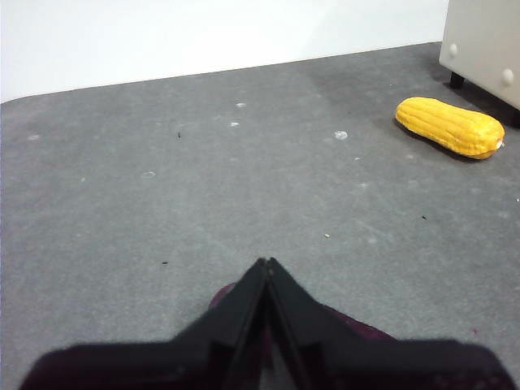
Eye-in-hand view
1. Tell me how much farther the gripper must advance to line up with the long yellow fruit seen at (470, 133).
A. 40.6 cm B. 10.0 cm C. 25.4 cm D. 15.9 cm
C.
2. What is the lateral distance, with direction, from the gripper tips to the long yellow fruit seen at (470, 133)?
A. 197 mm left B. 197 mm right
B.
